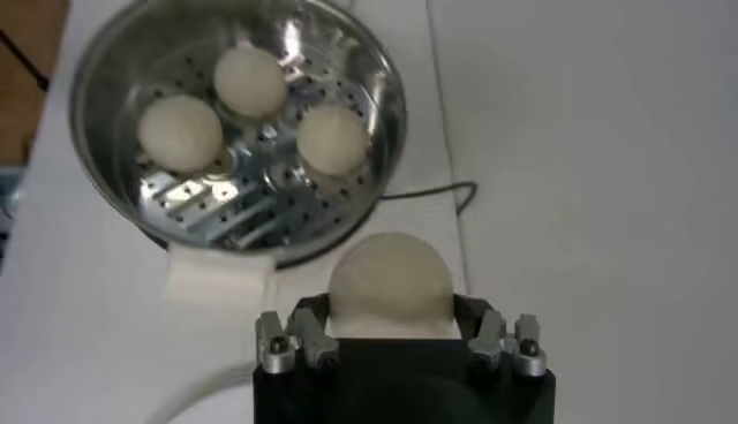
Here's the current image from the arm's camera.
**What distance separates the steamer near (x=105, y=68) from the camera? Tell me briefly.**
Roughly 35.0 centimetres.

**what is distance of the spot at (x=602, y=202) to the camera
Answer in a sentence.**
The spot at (x=602, y=202) sits about 61.9 centimetres away.

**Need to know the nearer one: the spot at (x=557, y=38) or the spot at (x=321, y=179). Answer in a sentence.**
The closer one is the spot at (x=321, y=179).

